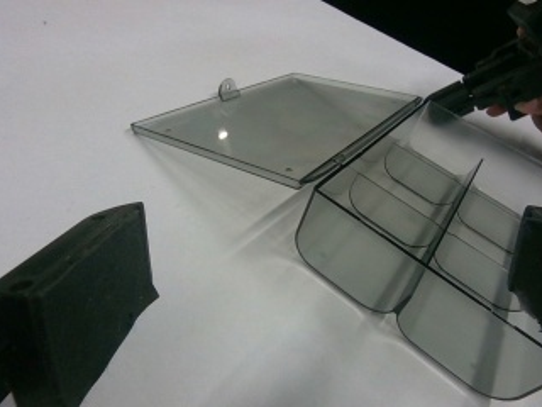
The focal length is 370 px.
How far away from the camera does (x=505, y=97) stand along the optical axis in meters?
0.32

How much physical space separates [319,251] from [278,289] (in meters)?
0.03

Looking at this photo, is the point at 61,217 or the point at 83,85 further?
the point at 83,85

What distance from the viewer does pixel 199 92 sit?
0.952 feet

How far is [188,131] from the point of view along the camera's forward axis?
9.82 inches

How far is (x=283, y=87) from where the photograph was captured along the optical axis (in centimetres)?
33.7

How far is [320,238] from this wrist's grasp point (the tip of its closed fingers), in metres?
0.07

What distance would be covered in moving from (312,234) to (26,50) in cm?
24.6

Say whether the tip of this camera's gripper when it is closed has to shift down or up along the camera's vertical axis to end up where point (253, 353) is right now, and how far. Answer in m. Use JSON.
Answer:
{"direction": "down", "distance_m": 0.054}

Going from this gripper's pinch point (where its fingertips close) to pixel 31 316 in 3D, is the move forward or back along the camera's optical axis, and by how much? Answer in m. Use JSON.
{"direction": "back", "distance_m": 0.057}

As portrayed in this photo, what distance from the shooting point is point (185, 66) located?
314 millimetres

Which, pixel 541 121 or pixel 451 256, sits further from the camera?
pixel 541 121

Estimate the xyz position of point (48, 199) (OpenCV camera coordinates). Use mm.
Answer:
(-106, -2, 182)

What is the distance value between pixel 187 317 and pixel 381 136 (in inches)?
5.98

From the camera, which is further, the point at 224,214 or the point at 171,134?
the point at 171,134

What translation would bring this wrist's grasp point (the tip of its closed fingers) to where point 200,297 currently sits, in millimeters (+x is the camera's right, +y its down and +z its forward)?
(-48, 34, 51)

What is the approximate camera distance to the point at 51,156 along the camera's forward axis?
20.2 centimetres

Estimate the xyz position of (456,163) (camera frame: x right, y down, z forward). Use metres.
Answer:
(0.155, -0.033, 0.298)

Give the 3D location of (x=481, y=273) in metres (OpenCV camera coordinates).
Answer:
(0.130, 0.043, 0.218)

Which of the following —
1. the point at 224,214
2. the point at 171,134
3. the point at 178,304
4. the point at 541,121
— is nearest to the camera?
the point at 178,304

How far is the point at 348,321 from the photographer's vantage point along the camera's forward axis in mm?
173

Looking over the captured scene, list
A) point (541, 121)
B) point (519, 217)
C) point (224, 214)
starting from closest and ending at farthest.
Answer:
point (224, 214) < point (519, 217) < point (541, 121)

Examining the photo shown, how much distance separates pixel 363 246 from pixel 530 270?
3.47 inches

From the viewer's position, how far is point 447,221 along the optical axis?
0.685 ft

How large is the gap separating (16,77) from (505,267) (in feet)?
1.11

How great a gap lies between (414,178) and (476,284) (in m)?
0.10

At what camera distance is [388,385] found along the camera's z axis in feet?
0.51
